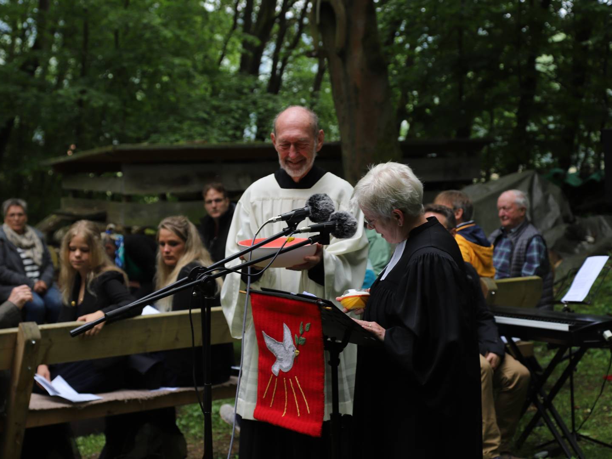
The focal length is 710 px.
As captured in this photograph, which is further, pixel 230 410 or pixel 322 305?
pixel 230 410

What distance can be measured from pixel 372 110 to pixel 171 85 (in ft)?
23.8

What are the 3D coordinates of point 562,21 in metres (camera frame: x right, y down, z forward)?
(4.10, -3.34, 11.36)

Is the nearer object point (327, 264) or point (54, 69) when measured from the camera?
point (327, 264)

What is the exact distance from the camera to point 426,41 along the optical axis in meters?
12.1

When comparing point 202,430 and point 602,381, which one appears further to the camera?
point 602,381

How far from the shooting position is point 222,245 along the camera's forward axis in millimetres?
6293

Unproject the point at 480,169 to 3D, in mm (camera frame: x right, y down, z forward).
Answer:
(2979, -1024, 12109)

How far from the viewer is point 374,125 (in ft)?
27.8

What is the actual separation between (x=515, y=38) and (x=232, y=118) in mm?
5244

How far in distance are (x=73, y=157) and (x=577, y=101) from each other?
777cm

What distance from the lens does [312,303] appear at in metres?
2.81

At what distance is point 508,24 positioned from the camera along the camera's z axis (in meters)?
11.4

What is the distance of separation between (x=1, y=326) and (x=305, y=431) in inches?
94.8

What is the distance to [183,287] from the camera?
277cm

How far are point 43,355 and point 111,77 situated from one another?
11.4 metres

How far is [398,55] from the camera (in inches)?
513

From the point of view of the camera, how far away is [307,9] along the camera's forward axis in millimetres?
18907

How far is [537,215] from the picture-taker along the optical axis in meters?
10.6

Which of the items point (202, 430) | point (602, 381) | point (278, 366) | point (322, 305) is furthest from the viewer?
point (602, 381)

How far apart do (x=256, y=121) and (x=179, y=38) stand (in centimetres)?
226

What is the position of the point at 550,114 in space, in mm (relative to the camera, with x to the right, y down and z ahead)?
(4059, -1904, 11809)

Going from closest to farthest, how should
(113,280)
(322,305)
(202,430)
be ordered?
1. (322,305)
2. (113,280)
3. (202,430)
